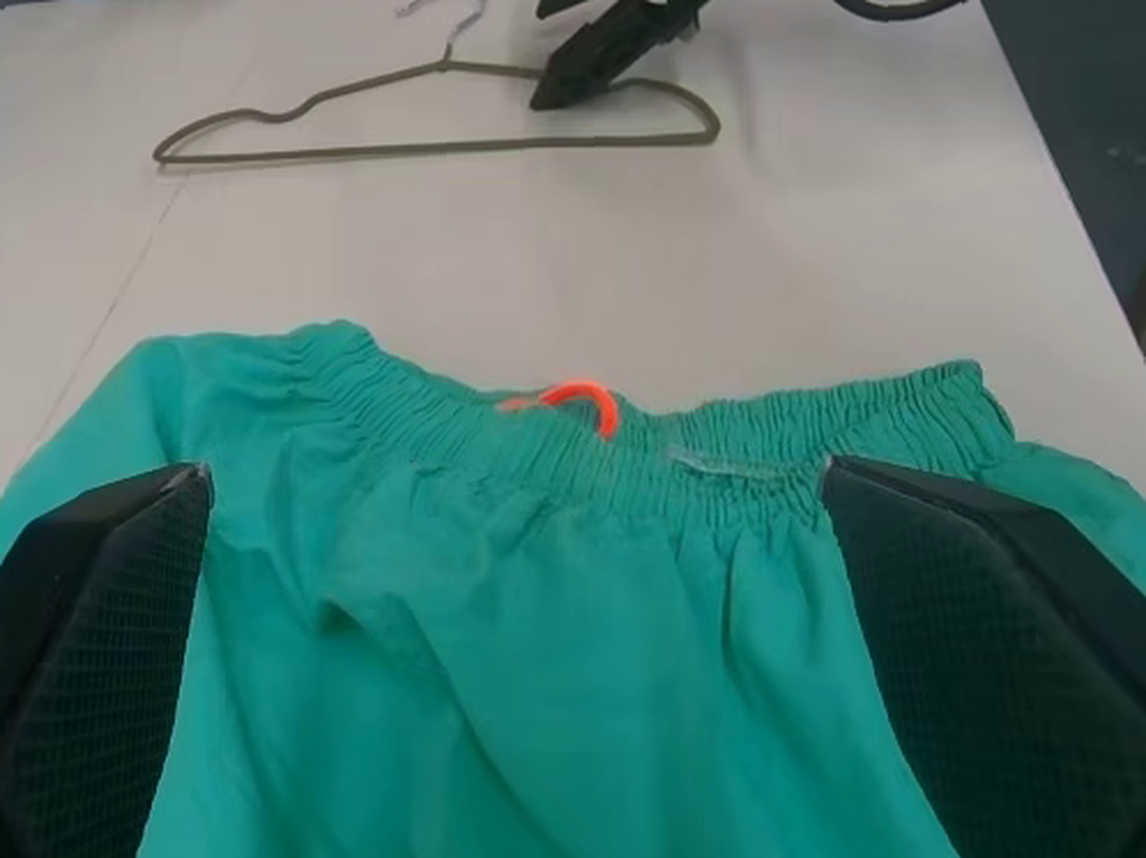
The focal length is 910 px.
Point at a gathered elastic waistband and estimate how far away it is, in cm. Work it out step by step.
Position in the image: (714, 463)
Edges: (337, 413), (1001, 453)
Apparent span = √((1001 - 337)² + (453 - 413)²) = 665 px
True span ≈ 18.9 cm
Depth = focal length × true span / apparent span = 910 × 18.9 / 665 = 25.9 cm
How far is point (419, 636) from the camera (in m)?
0.214
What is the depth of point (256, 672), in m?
0.245
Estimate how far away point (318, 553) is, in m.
0.263
